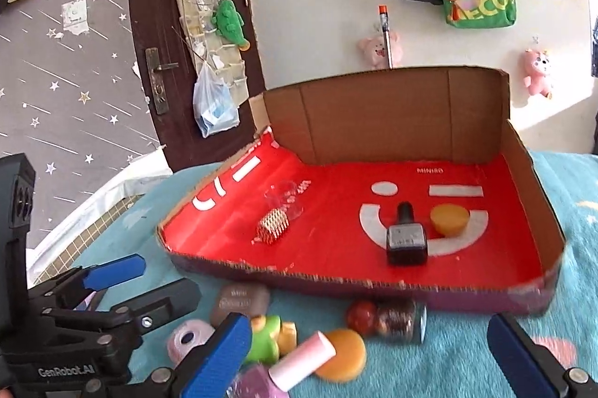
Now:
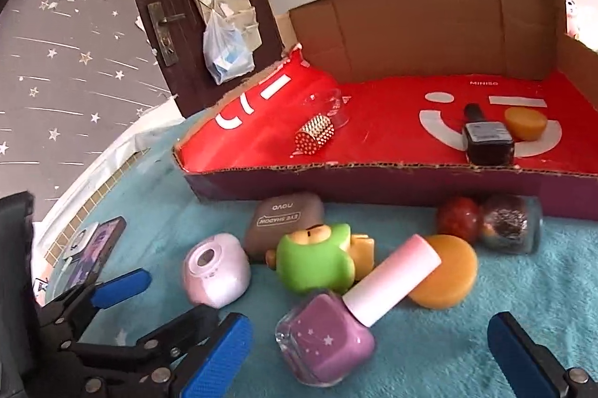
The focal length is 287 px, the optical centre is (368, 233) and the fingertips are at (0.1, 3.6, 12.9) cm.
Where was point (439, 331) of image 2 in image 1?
out of view
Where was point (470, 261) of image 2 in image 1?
[360, 353]
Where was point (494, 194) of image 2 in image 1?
[392, 298]
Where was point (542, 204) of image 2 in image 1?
[430, 307]
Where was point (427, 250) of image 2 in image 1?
[325, 345]
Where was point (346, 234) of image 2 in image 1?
[276, 325]
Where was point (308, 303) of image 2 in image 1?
[247, 370]
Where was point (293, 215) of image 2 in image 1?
[245, 301]
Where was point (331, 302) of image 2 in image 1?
[261, 372]
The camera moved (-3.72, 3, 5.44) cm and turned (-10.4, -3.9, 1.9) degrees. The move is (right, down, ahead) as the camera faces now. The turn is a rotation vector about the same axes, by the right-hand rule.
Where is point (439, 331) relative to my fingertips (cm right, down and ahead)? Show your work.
In image 1: out of view, so can't triangulate
Estimated depth ≈ 12.1 cm
Right of the camera ≈ 3.2 cm
Down from the camera ≈ 4.5 cm
Offset = (right, down, depth) - fingertips = (3.2, 4.5, 12.1) - (0.1, 3.6, 12.9) = (3.1, 0.9, -0.8) cm
Between the fingers? maybe
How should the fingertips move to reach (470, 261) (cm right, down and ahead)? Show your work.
In image 1: (360, 353)
Lens distortion: small
Without the rotation = (360, 353) rotated by (10.4, 3.9, -1.9) degrees = (382, 295)
Parallax in x = 382 - 470 = -88 px
Pixels from centre = 382 - 368 = 14 px
Depth = (focal length · move right - pixels from centre · move ahead) / parallax = (287 · (-3.72) - 14 · 5.44) / (-88) = (-1067.64 - 76.16) / (-88) = -1143.8 / (-88) = 13.0 cm
Right of the camera ≈ 4.9 cm
Down from the camera ≈ 1.4 cm
Offset = (right, down, depth) - fingertips = (4.9, 1.4, 13.0) - (0.1, 3.6, 12.9) = (4.8, -2.2, 0.1) cm
Between the fingers? no
